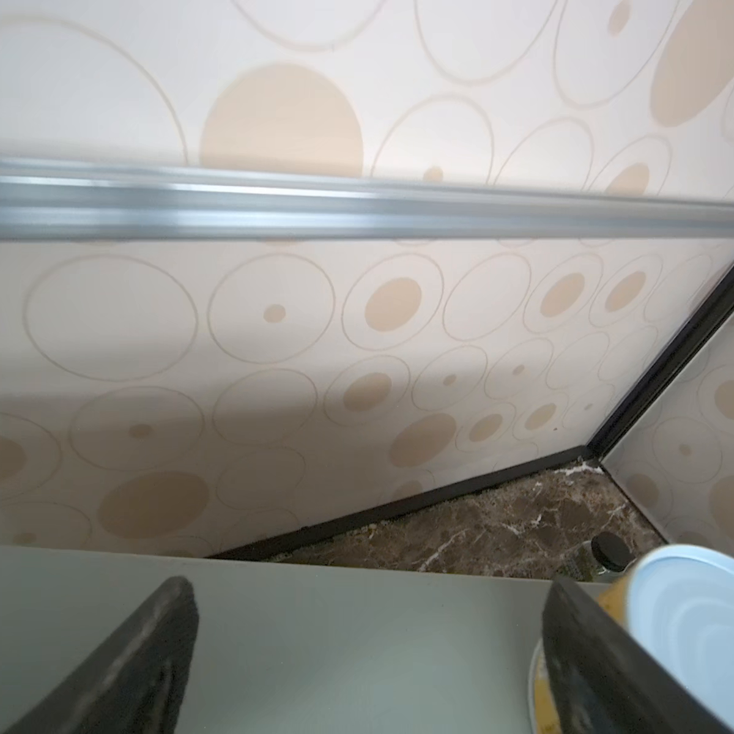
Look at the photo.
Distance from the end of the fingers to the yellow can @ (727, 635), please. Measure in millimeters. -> 113mm
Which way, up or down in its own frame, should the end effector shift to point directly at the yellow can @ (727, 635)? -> down
